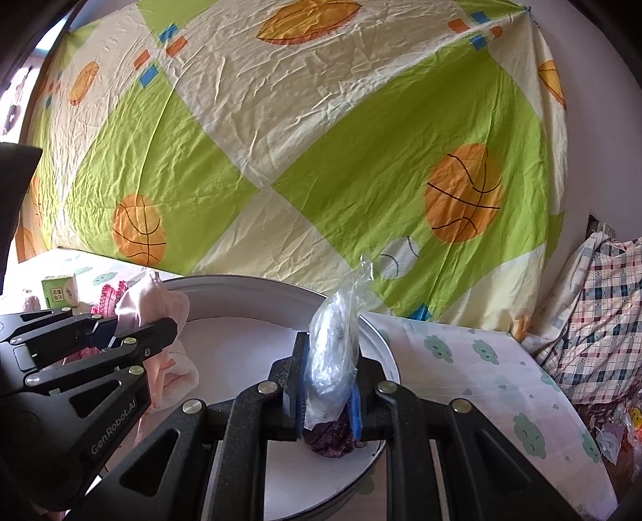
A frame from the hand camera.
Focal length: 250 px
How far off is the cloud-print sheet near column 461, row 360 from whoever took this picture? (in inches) Somewhere near 11.5 in.
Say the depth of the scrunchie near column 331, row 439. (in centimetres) Looks like 14.2 cm.
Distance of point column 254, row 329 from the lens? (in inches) Looks like 11.5 in.
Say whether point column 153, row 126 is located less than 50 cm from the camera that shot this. yes
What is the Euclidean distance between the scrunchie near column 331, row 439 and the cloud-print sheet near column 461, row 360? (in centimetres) It's about 24.1 cm.
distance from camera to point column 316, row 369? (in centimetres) About 8.8 cm from the camera.
